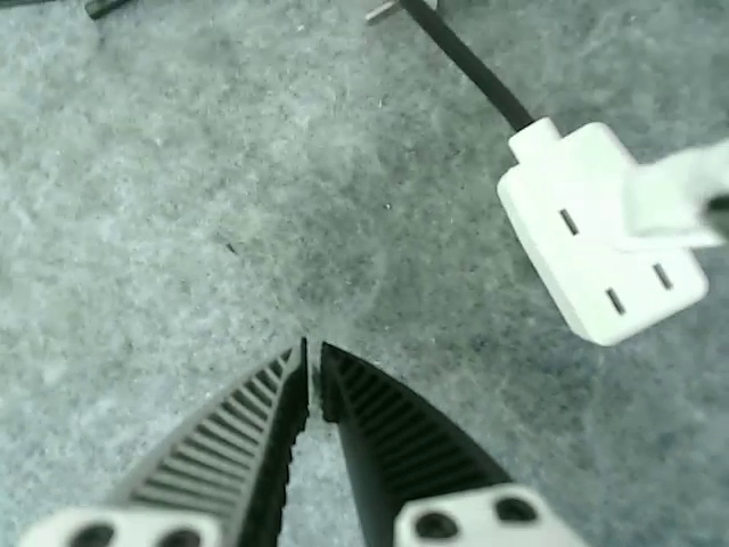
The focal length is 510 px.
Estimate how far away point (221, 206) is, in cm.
16.1
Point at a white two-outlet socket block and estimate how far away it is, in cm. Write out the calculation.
Pixel: (560, 196)
Opposite edges: (534, 124), (651, 324)
Size in the image = sqrt((651 - 534)**2 + (324 - 124)**2) = 232 px
Physical size ~ 5.6 cm
Distance from the camera = focal length * physical size / size in the image = 510 * 5.6 / 232 = 12.3 cm
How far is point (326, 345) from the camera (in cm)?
11.9
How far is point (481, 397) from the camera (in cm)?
14.9
